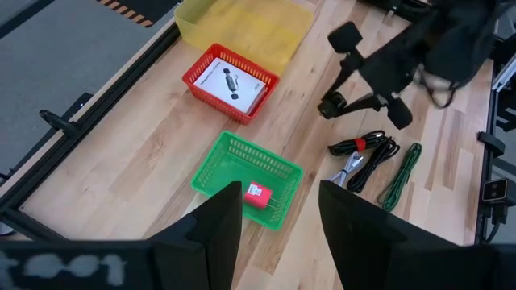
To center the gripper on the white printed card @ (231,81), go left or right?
I'm going with left.
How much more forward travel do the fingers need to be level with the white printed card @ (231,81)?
0.425 meters along the approach axis.
